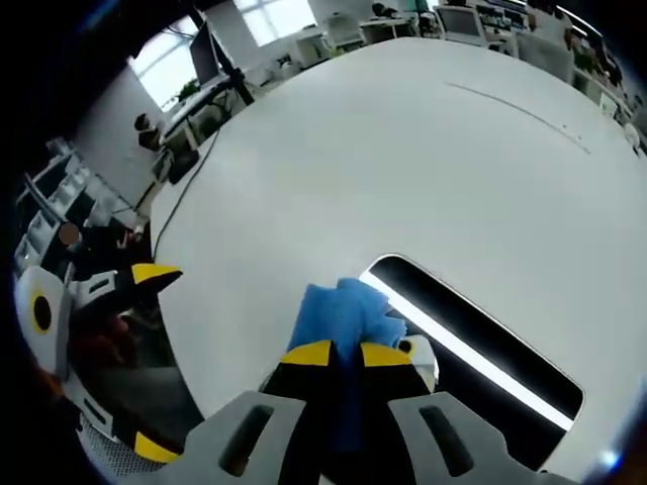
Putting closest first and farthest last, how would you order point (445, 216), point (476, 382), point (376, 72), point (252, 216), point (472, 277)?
point (476, 382), point (472, 277), point (445, 216), point (252, 216), point (376, 72)

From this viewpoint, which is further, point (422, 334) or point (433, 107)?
point (433, 107)

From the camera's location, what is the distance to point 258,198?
24.0 centimetres

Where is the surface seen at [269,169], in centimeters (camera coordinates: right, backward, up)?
(-8.9, -26.3, 10.1)

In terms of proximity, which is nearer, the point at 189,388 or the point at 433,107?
the point at 189,388

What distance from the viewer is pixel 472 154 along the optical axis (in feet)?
0.595

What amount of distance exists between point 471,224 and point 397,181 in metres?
0.080

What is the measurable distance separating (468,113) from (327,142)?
20.9 cm

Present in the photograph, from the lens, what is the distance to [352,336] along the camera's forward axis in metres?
0.104

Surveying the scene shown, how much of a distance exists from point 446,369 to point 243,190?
11.44 inches

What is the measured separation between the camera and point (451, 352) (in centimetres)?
10.8

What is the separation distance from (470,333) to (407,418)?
9.1 centimetres

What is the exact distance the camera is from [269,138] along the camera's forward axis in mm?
311

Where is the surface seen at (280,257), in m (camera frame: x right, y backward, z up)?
(-0.050, -0.189, -0.011)

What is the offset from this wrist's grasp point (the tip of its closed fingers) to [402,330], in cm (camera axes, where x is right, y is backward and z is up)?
(2.8, 1.4, 0.5)

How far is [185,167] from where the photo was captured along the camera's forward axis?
0.381 metres

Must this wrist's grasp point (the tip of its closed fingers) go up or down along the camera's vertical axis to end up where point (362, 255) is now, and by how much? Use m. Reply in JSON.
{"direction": "up", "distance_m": 0.047}

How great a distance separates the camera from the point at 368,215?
18.2 centimetres

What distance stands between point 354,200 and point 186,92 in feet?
8.437

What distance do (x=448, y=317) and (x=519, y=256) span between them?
8.3 centimetres

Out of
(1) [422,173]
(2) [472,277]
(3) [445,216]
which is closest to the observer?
(2) [472,277]

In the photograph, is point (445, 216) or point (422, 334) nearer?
point (422, 334)

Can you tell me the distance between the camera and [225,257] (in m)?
0.212

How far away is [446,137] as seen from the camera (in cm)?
20.2

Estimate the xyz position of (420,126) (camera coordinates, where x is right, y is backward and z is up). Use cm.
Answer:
(10.5, -22.3, 14.8)

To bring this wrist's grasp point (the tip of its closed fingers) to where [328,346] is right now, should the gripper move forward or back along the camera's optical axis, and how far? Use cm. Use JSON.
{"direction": "back", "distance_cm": 3.2}

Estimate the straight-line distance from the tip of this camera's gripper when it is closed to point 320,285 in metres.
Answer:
0.050
